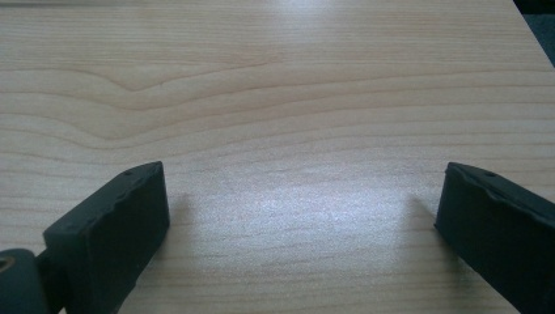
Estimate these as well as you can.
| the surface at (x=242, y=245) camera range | 9.7 centimetres |
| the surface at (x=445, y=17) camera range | 14.6 centimetres |
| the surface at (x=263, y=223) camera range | 10.0 centimetres |
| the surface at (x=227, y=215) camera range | 10.2 centimetres |
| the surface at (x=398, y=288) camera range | 9.1 centimetres |
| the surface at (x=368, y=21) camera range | 14.6 centimetres |
